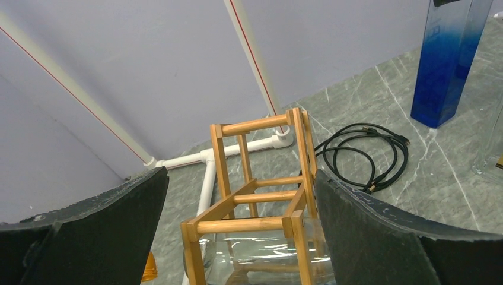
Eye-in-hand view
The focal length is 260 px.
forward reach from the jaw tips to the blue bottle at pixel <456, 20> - 30.1 centimetres
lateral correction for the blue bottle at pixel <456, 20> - right
